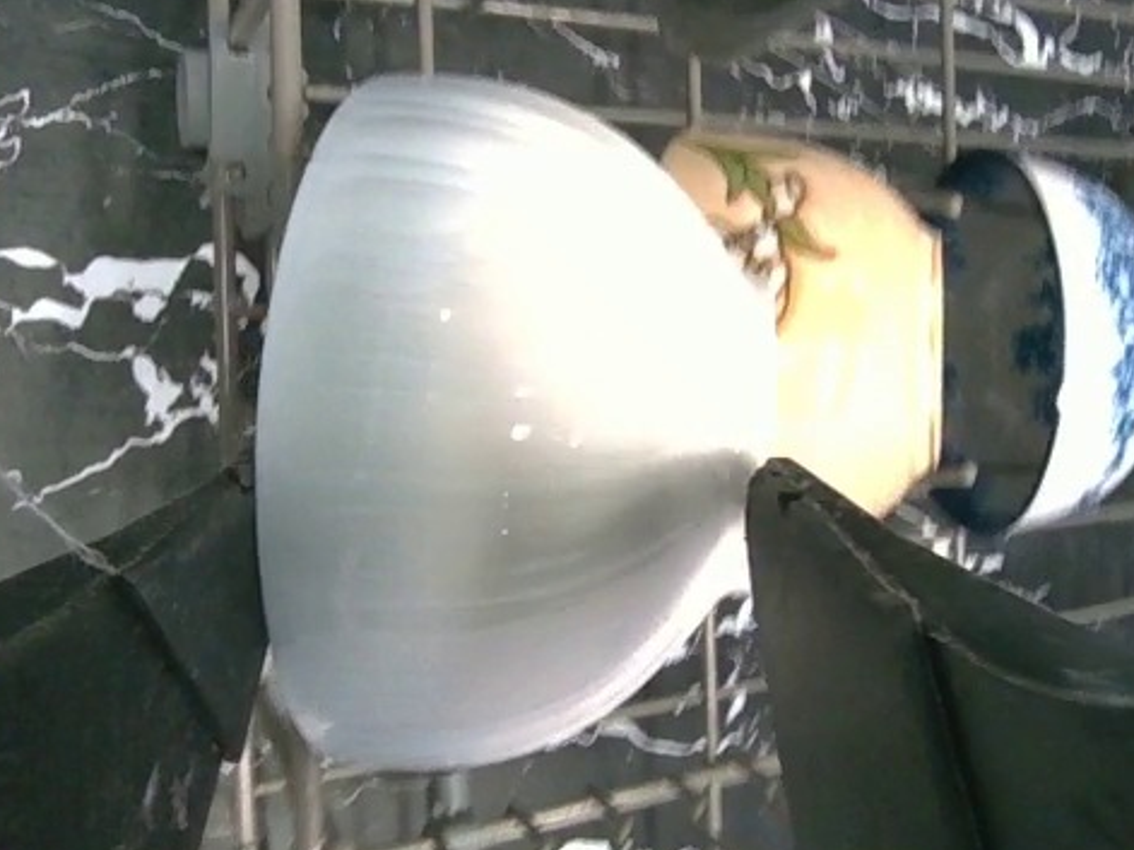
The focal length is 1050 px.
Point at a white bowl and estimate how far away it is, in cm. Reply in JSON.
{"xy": [518, 405], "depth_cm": 13.2}
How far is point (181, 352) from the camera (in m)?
0.300
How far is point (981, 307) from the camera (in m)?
0.255
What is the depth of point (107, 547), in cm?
10.5
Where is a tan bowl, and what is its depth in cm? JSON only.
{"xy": [860, 249], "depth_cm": 23.8}
